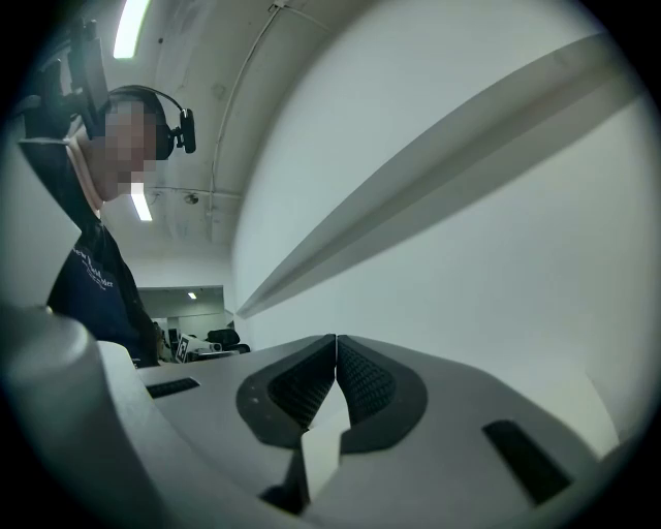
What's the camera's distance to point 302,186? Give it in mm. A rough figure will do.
approx. 659 millimeters
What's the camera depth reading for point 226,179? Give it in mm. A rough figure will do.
approx. 1749 millimeters
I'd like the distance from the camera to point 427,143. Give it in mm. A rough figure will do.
approx. 296 millimeters
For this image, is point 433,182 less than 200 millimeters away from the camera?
no
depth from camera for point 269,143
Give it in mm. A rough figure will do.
approx. 1162 millimeters
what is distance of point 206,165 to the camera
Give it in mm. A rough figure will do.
approx. 1591 millimeters
